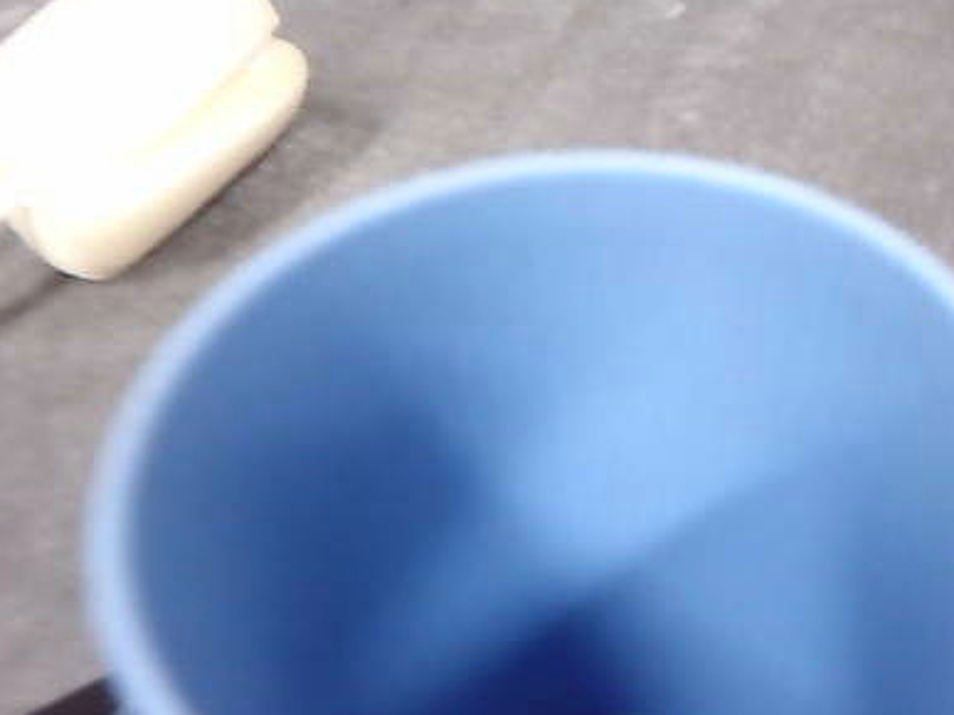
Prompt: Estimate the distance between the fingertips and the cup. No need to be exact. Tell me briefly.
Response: 3 cm in a straight line.

